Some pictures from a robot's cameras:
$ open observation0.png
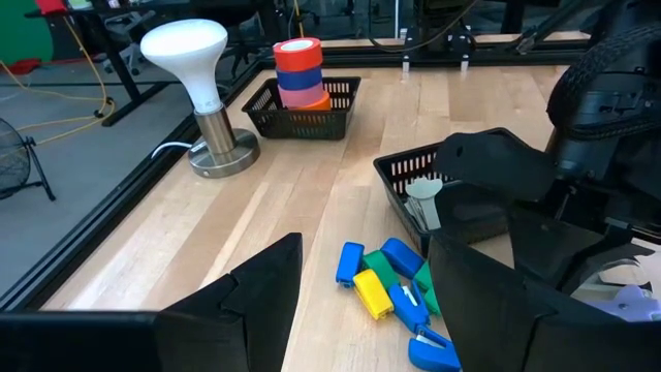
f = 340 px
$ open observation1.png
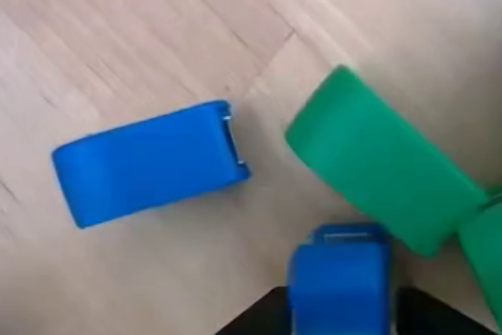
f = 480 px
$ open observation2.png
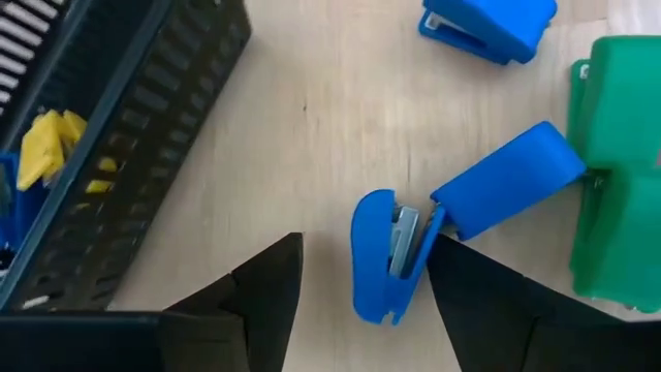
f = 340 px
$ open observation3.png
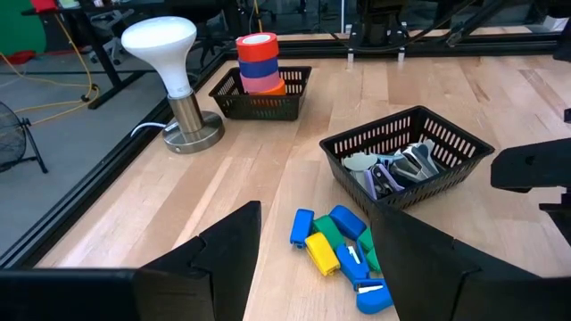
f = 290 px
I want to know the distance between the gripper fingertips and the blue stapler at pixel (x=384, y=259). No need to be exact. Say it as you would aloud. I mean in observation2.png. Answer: One centimetre
